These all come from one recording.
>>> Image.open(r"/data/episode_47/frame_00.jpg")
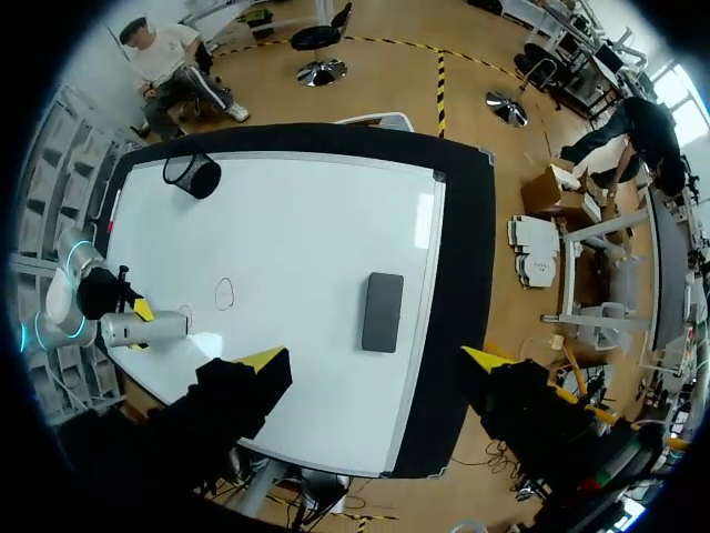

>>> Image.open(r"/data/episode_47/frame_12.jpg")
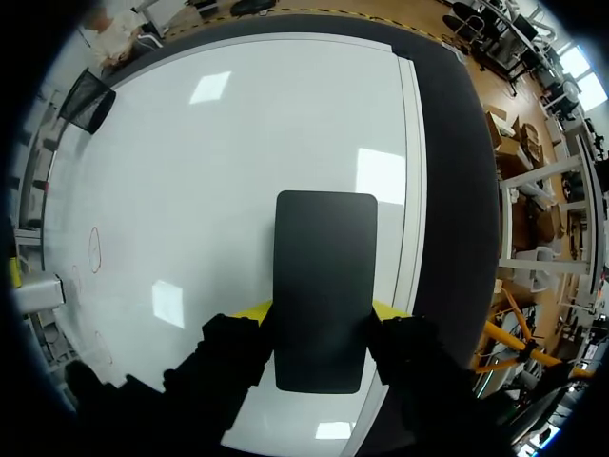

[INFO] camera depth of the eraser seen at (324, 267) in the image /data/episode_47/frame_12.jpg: 8.8 centimetres
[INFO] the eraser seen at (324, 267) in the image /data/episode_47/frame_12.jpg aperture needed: 4.6 centimetres
